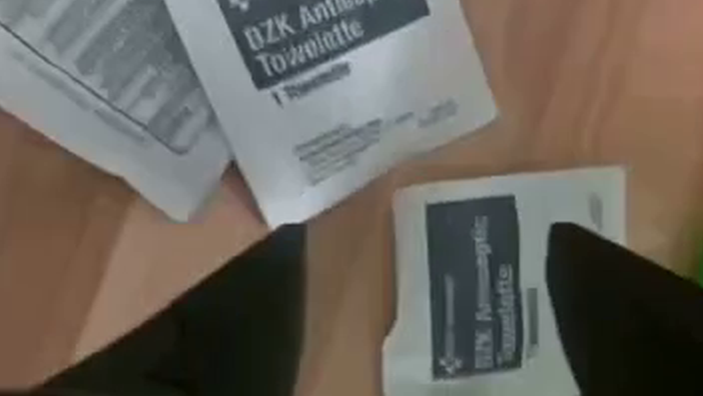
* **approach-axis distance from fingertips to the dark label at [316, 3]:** 0.03 meters
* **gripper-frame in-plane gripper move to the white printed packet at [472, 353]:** 0.01 meters right, 0.03 meters down
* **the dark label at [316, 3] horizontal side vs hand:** left
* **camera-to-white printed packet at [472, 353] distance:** 0.14 meters
